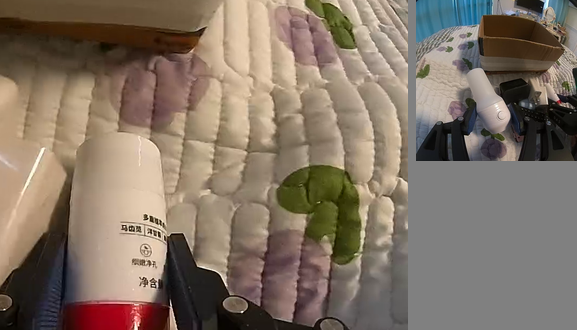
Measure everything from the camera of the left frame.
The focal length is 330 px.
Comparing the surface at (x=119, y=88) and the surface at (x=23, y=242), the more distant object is the surface at (x=119, y=88).
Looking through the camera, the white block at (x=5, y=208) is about 9 centimeters away.
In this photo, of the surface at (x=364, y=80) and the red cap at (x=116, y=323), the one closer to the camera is the red cap at (x=116, y=323).
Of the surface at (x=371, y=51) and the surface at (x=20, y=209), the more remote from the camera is the surface at (x=371, y=51).
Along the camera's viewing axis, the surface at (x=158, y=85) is 14 centimeters out.
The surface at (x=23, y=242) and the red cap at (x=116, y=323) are 4 centimeters apart.
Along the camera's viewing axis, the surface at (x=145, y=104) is 14 centimeters out.
